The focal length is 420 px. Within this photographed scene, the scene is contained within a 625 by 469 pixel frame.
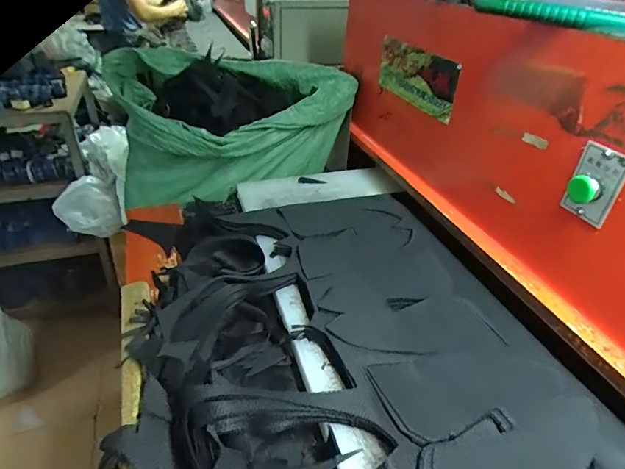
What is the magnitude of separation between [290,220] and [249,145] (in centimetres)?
21.6

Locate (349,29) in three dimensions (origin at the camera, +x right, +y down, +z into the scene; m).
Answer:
(0.093, -0.515, 1.042)

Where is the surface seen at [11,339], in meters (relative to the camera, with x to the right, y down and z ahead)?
(-1.087, 0.381, 1.501)

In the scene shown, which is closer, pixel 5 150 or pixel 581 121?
pixel 581 121

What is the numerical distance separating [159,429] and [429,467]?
30.0 cm

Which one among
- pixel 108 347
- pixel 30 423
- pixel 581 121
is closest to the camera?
pixel 581 121

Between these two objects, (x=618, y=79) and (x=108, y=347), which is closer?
(x=618, y=79)

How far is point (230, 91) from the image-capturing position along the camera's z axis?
3.044ft

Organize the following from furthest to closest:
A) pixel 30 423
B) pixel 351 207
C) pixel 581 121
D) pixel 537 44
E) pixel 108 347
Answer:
pixel 108 347 → pixel 30 423 → pixel 351 207 → pixel 537 44 → pixel 581 121

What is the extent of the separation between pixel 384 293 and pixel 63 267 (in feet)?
5.21

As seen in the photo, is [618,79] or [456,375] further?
[456,375]

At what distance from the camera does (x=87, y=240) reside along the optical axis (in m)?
1.56

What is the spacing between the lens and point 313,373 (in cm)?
57.6

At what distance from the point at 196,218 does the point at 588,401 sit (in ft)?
2.42

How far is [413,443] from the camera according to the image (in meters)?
0.47

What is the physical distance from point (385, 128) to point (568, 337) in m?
0.62

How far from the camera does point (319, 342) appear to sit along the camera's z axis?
0.61m

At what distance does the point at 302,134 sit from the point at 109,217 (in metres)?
0.81

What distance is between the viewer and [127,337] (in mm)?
568

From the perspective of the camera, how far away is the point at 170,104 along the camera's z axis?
96.7 centimetres

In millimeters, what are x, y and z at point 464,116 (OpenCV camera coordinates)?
(328, -255, 898)

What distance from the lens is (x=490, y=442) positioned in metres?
0.48

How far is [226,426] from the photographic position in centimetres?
45.0
